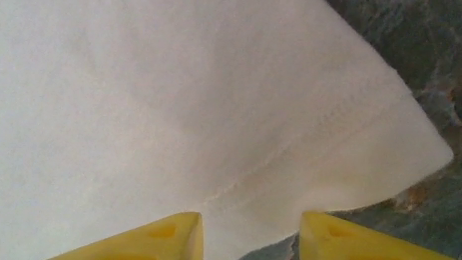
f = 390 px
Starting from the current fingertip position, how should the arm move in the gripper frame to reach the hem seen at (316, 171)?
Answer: Right: 1.6 cm, up: 1.1 cm, forward: 0.8 cm
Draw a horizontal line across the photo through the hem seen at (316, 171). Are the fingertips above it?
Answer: No
